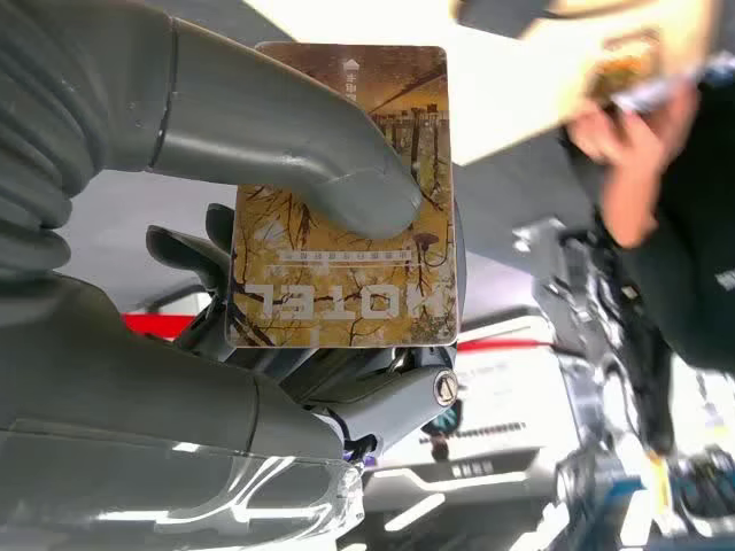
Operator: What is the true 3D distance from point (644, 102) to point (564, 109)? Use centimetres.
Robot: 8.9
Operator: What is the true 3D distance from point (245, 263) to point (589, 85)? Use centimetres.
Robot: 46.4
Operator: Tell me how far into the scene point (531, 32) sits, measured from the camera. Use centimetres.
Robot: 39.6
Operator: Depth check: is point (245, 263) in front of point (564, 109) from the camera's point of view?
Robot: Yes
